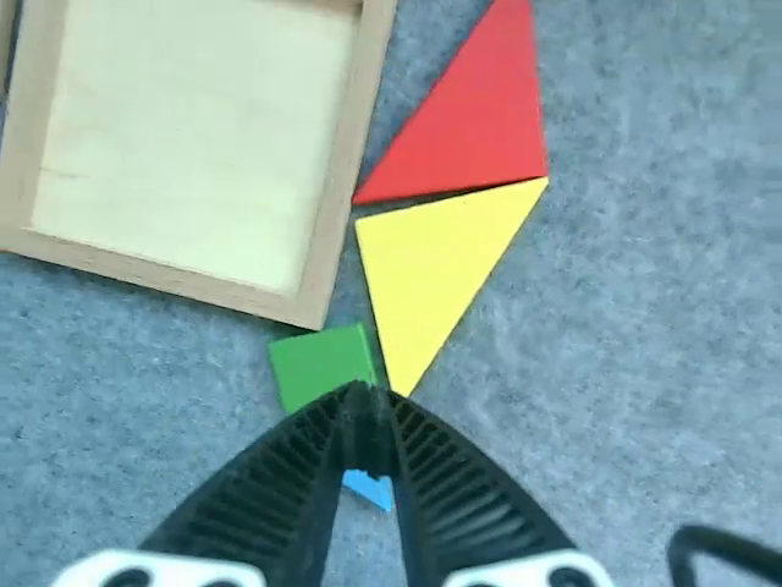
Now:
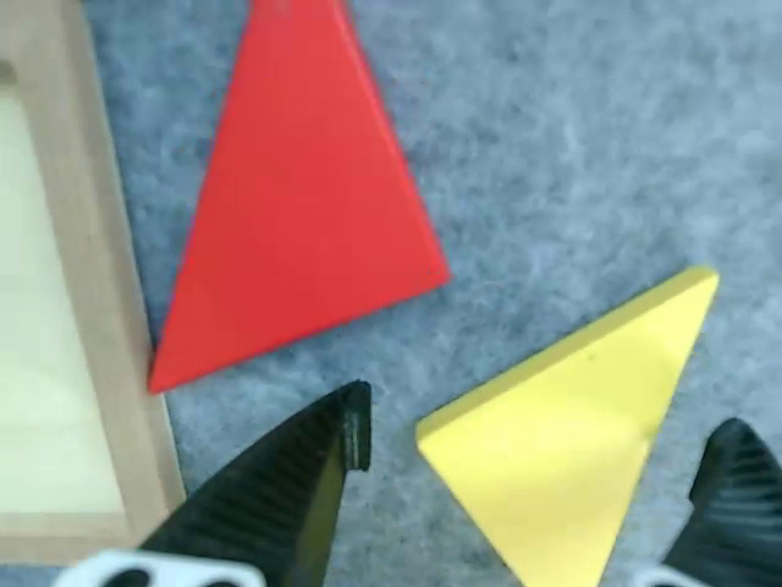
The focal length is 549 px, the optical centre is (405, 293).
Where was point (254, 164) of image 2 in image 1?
[464, 83]
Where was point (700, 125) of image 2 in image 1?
[689, 134]
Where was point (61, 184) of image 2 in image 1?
[359, 65]
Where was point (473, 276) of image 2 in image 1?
[553, 188]
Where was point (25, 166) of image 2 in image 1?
[330, 56]
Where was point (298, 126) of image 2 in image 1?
[493, 70]
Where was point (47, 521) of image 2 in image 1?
[232, 282]
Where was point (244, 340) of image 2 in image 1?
[421, 181]
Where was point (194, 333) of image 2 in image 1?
[393, 170]
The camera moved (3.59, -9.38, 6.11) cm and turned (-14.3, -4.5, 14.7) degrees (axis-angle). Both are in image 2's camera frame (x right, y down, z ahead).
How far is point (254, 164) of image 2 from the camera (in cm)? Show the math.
Match in image 1: (464, 83)
Lens distortion: small
Corrected for the turn = (464, 83) rotated by (14.3, 4.5, -14.7) degrees = (436, -112)
Disparity in y = -112 - 164 = -276 px
Pixels from centre = -112 - 293 = -405 px
Depth = (focal length · move down - pixels from centre · move ahead) / disparity = (549 · (-9.38) - (-405) · 6.11) / (-276) = (-5149.62 - (-2474.55)) / (-276) = -2675.07 / (-276) = 9.7 cm
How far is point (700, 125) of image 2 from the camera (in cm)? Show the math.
Match in image 1: (689, 134)
Lens distortion: small
Corrected for the turn = (689, 134) rotated by (14.3, 4.5, -14.7) degrees = (710, -131)
Disparity in y = -131 - 125 = -256 px
Pixels from centre = -131 - 293 = -424 px
Depth = (focal length · move down - pixels from centre · move ahead) / disparity = (549 · (-9.38) - (-424) · 6.11) / (-256) = (-5149.62 - (-2590.64)) / (-256) = -2558.98 / (-256) = 10.0 cm
